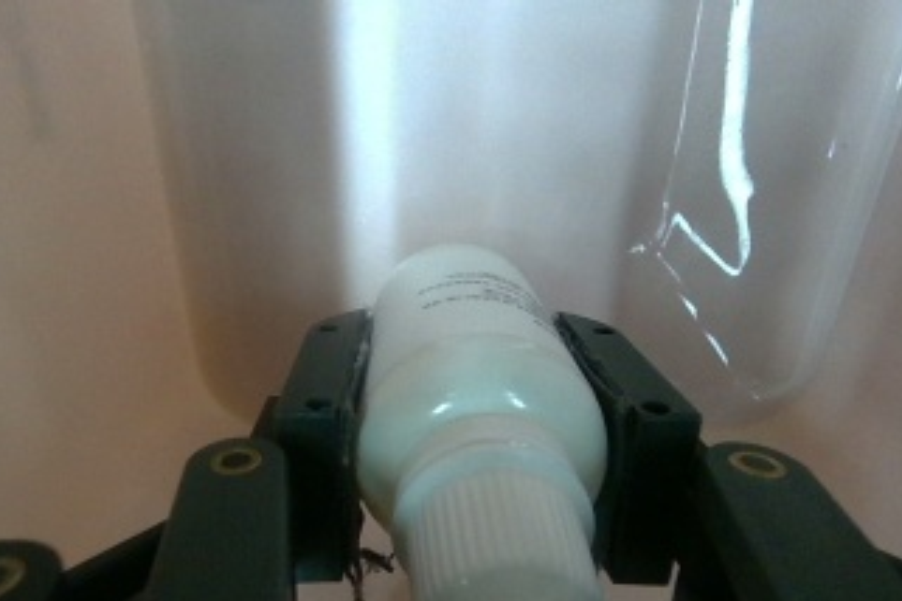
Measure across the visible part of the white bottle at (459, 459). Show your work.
True size ≈ 3.1 cm
Opposite edges: (358, 459), (602, 459)
Apparent size = 602 − 358 = 244 px
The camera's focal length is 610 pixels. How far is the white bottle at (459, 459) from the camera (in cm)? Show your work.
Depth = focal length × true size / apparent size = 610 × 3.1 / 244 = 7.8 cm
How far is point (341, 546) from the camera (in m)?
0.08
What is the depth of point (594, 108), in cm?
11.6
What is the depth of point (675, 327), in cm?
13.6
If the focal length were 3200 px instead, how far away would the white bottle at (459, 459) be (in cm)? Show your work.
Depth = focal length × true size / apparent size = 3200 × 3.1 / 244 = 40.7 cm
